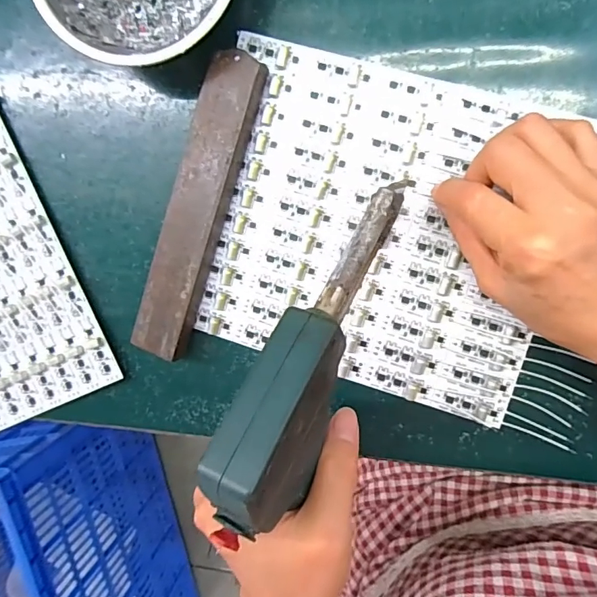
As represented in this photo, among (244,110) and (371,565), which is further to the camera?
(371,565)

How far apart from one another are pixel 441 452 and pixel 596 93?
244 millimetres

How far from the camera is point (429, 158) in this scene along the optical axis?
10.75 inches

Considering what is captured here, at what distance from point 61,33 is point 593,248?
1.007 ft

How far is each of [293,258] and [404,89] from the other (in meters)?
0.127

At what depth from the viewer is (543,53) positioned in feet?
0.819

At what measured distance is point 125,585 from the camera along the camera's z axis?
1.059m

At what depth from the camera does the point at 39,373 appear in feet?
1.185

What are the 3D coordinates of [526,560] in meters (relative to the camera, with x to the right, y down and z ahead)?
(0.125, 0.142, 0.250)

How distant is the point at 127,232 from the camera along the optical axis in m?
0.325

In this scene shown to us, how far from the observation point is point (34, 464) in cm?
88.8

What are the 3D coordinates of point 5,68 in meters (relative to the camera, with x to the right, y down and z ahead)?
(-0.195, -0.155, 0.313)

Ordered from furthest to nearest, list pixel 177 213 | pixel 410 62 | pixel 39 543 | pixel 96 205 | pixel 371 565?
1. pixel 39 543
2. pixel 371 565
3. pixel 96 205
4. pixel 177 213
5. pixel 410 62

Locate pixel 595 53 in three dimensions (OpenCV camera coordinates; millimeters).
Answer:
(171, -142, 243)

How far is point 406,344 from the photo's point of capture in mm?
298

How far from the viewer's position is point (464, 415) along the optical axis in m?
0.296

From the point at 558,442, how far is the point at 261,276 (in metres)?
0.220

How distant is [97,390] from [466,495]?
300mm

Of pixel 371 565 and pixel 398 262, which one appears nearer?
pixel 398 262

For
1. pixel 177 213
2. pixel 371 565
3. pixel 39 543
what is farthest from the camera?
pixel 39 543

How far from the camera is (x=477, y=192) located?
8.71 inches

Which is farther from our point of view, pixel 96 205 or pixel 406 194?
pixel 96 205

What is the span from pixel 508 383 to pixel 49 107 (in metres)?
0.356
